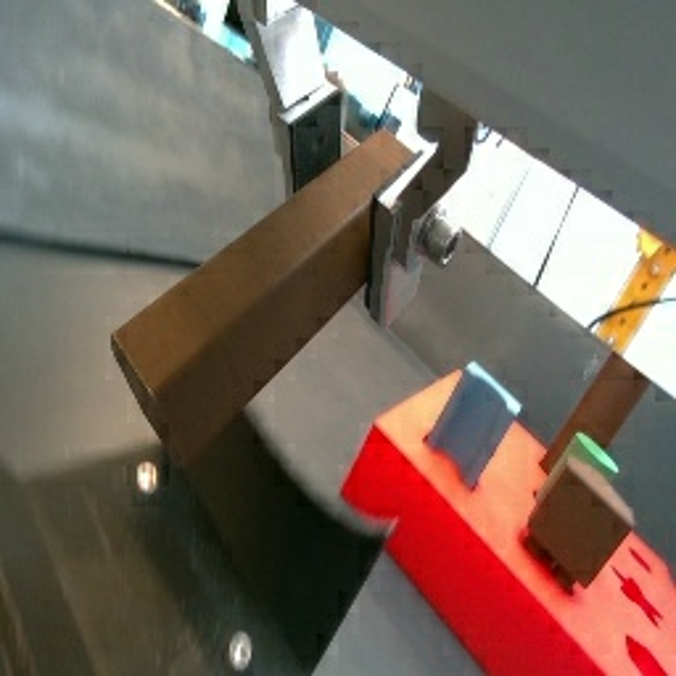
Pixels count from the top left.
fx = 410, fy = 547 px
The spot at (286,579) appears at a camera distance of 18 cm.
The spot at (357,600) has a depth from the camera of 23 cm.
Along the camera's viewing axis, the spot at (423,550) is 26 cm out.
Seen from the camera, the spot at (130,27) lies at a depth of 38 cm.
From the lens, the spot at (101,104) is about 35 cm away.
From the viewpoint of this photo, the spot at (112,157) is 35 cm away.
